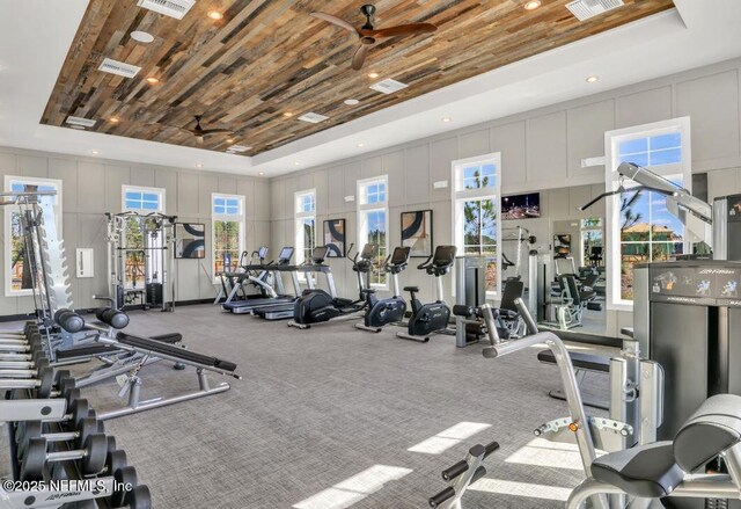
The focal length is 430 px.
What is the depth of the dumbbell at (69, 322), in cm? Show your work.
Endpoints: (54, 321), (84, 321)
True size ≈ 24.8 cm
Apparent size = 84 − 54 = 30 px
Depth = focal length × true size / apparent size = 430 × 24.8 / 30 = 355.5 cm
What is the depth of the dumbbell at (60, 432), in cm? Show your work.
Endpoints: (16, 438), (104, 430)
True size ≈ 31.8 cm
Apparent size = √((104 − 16)² + (438 − 430)²) = 88 px
Depth = focal length × true size / apparent size = 430 × 31.8 / 88 = 155.4 cm
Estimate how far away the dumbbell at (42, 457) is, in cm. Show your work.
Endpoints: (21, 460), (107, 454)
True size ≈ 28.0 cm
Apparent size = √((107 − 21)² + (460 − 454)²) = 86 px
Depth = focal length × true size / apparent size = 430 × 28.0 / 86 = 140.0 cm
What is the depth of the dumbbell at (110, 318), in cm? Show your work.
Endpoints: (96, 309), (128, 324)
True size ≈ 30.0 cm
Apparent size = √((128 − 96)² + (324 − 309)²) = 35 px
Depth = focal length × true size / apparent size = 430 × 30.0 / 35 = 368.6 cm
